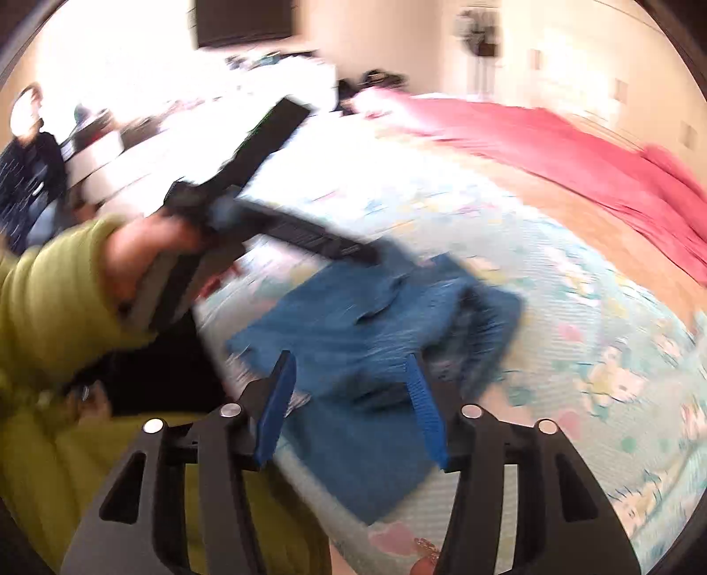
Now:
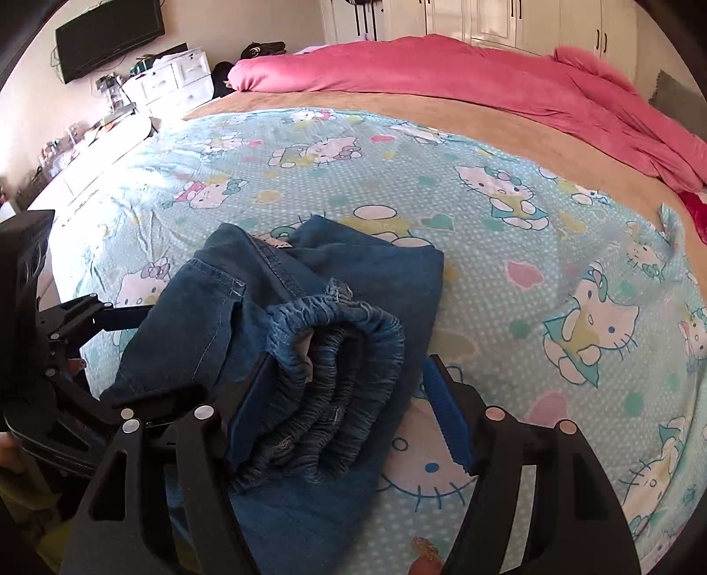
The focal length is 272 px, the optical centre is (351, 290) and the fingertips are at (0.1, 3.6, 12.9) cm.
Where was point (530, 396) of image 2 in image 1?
[557, 407]
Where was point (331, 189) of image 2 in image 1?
[453, 237]
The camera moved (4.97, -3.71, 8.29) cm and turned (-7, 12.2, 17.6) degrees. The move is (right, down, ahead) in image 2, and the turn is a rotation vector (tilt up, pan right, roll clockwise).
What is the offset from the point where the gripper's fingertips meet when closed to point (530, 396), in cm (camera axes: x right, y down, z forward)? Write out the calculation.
Match in image 1: (557, 407)
Lens distortion: too large to triangulate
Depth by eye ≈ 12.4 cm
Right of the camera ≈ 10.5 cm
Down from the camera ≈ 6.2 cm
From the fingertips = (right, down, depth) - fingertips = (10.5, 6.2, 12.4) - (0.1, 3.6, 12.9) = (10.4, 2.6, -0.5) cm
Would the fingertips close on that exact spot? no
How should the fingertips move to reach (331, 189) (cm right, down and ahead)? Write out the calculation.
Match in image 1: (453, 237)
Lens distortion: too large to triangulate
Depth by eye ≈ 26.8 cm
Right of the camera ≈ -2.0 cm
Down from the camera ≈ -10.5 cm
From the fingertips = (right, down, depth) - fingertips = (-2.0, -10.5, 26.8) - (0.1, 3.6, 12.9) = (-2.1, -14.1, 13.9) cm
Would the fingertips close on that exact spot? no
